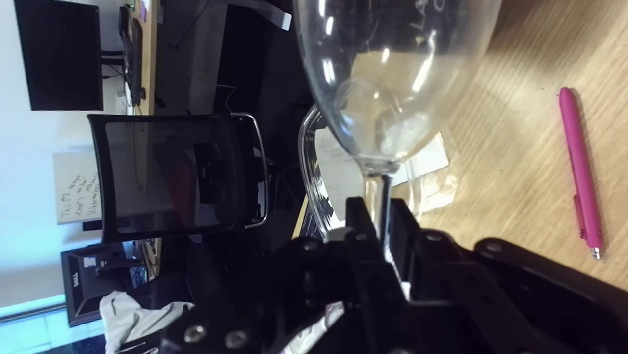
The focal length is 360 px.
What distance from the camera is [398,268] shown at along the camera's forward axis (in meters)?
0.144

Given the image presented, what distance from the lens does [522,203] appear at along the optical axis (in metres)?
0.364

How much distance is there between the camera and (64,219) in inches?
92.54

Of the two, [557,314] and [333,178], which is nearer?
[557,314]

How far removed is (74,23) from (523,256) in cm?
223.4

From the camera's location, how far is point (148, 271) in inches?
130.16

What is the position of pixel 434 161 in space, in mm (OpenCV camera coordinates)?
(150, -21, 446)

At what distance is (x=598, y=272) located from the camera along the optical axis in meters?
0.315

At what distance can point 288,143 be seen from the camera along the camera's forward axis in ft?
8.565

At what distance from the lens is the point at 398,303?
8.7cm

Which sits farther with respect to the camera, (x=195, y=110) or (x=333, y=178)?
(x=195, y=110)

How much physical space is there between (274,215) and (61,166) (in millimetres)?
1501

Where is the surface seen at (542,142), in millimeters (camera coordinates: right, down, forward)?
(218, -35, 343)

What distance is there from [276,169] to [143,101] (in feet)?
3.028

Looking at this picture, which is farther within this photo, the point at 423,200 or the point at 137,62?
the point at 137,62

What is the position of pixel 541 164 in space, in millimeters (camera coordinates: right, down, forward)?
(218, -13, 345)

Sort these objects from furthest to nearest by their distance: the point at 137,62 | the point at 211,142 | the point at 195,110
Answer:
the point at 195,110 > the point at 137,62 > the point at 211,142

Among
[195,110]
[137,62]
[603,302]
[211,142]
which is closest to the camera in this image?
[603,302]

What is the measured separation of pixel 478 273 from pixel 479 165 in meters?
0.332

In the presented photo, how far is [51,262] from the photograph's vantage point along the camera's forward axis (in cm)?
324.0

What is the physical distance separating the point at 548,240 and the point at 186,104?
3272mm

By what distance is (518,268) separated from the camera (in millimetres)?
109

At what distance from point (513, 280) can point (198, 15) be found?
3.178m
